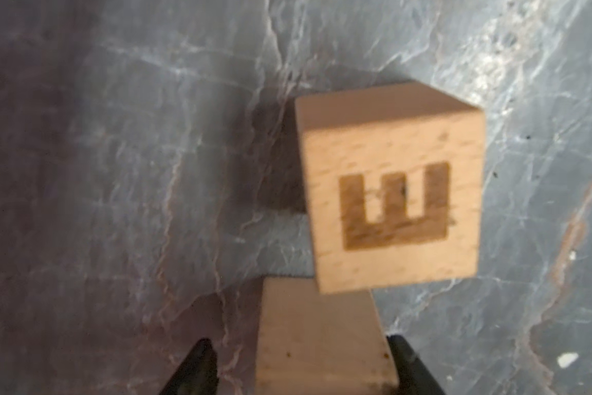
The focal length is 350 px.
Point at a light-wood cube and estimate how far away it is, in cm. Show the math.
Position in the image: (326, 373)
Endpoints: (256, 372), (397, 380)
Span in pixels = sqrt((397 - 256)^2 + (380 - 372)^2) = 141 px
Physical span ≈ 3.0 cm
Depth = focal length * physical span / span in pixels = 350 * 3.0 / 141 = 7.4 cm
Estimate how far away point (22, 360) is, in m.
0.105
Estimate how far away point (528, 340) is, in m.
0.110
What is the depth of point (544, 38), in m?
0.080
